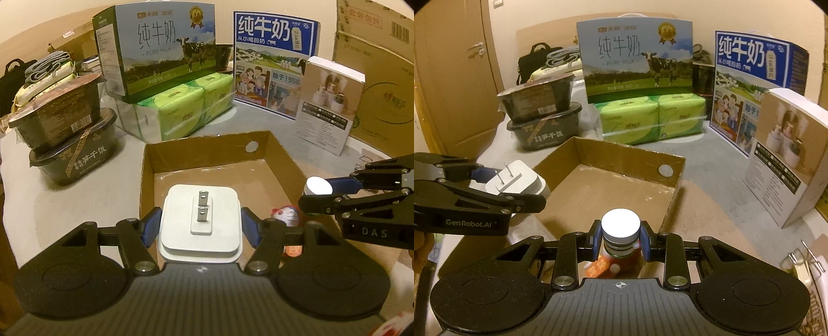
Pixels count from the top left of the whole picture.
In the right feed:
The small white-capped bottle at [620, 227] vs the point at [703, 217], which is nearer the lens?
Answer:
small white-capped bottle at [620, 227]
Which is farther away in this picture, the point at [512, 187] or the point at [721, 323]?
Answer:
point at [512, 187]
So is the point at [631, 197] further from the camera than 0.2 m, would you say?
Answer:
Yes.
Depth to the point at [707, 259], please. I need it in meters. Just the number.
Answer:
0.07
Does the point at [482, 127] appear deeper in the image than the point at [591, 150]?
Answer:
Yes.
